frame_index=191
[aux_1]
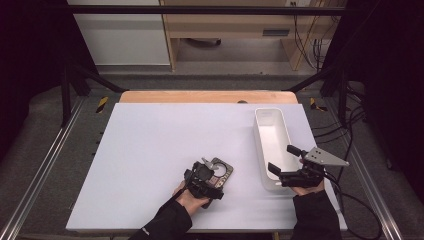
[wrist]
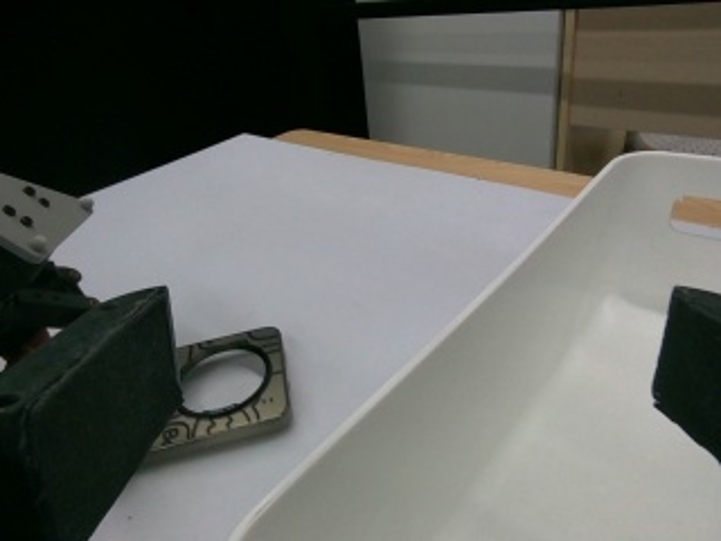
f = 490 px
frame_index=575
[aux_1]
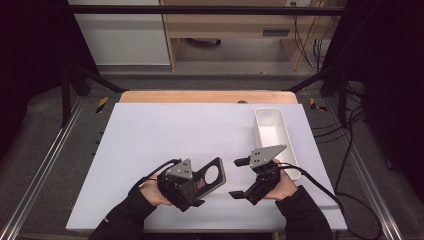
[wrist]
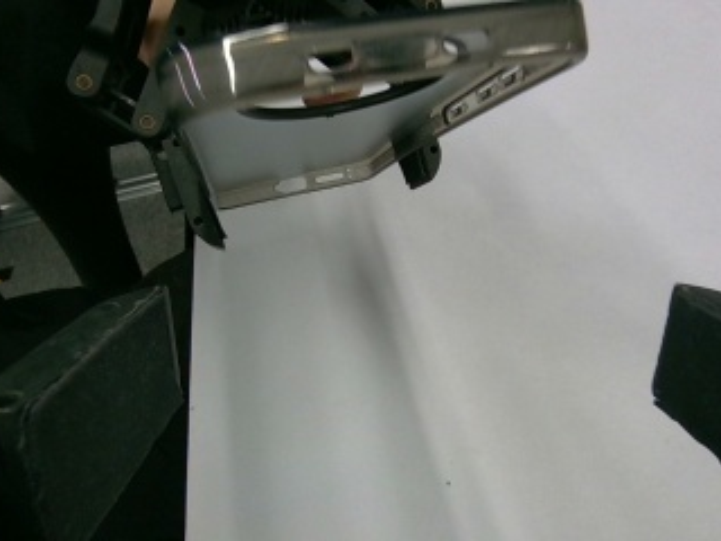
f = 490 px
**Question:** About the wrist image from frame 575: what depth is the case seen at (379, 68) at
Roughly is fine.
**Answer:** About 8 cm from the camera.

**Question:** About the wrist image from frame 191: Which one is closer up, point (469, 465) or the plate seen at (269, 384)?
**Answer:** It looks like point (469, 465) is nearer.

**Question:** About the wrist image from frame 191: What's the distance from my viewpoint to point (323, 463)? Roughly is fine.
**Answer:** Somewhere near 13 cm.

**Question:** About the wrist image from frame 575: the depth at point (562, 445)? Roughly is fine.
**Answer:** About 20 cm from the camera.

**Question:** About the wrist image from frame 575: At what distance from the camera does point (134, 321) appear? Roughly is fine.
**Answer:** 8 cm from the camera.

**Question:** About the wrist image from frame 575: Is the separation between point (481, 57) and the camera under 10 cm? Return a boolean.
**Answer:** true

